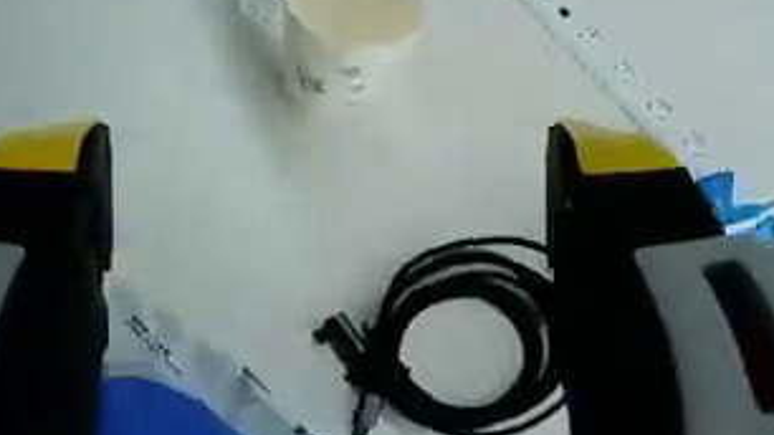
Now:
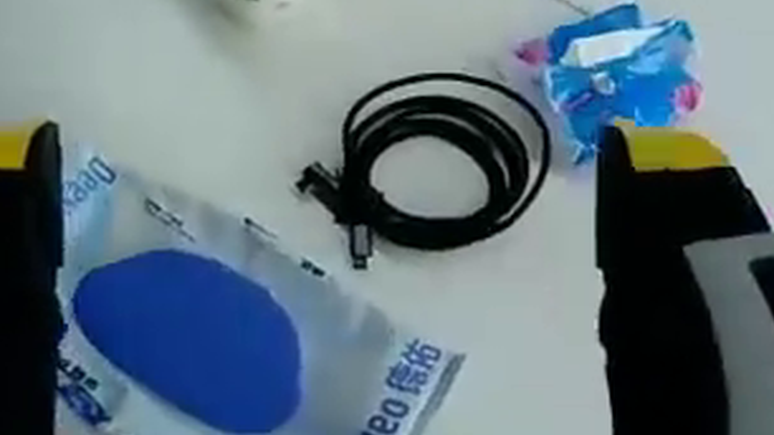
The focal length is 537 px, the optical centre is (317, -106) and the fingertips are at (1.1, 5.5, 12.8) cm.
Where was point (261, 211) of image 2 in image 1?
[265, 361]
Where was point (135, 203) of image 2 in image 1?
[120, 319]
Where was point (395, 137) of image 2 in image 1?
[440, 296]
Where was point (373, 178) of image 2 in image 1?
[403, 346]
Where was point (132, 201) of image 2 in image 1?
[118, 316]
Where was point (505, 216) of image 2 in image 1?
[532, 411]
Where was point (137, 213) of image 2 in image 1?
[121, 331]
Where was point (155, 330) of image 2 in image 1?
out of view
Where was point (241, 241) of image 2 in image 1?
[233, 389]
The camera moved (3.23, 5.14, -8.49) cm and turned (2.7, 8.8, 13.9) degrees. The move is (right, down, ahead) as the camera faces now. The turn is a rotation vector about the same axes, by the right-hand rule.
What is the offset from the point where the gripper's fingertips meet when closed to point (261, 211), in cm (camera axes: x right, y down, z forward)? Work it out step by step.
In image 1: (265, 361)
Lens distortion: too large to triangulate
Estimated depth ≈ 25.2 cm
Right of the camera ≈ -3.0 cm
Down from the camera ≈ 17.1 cm
From the fingertips = (right, down, depth) - fingertips = (-3.0, 17.1, 25.2) - (1.1, 5.5, 12.8) = (-4.1, 11.6, 12.4) cm
Between the fingers? no
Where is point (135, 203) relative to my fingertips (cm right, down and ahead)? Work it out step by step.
In image 1: (120, 319)
Lens distortion: too large to triangulate
Estimated depth ≈ 23.3 cm
Right of the camera ≈ -9.5 cm
Down from the camera ≈ 16.1 cm
From the fingertips = (right, down, depth) - fingertips = (-9.5, 16.1, 23.3) - (1.1, 5.5, 12.8) = (-10.6, 10.6, 10.5) cm
Between the fingers? no
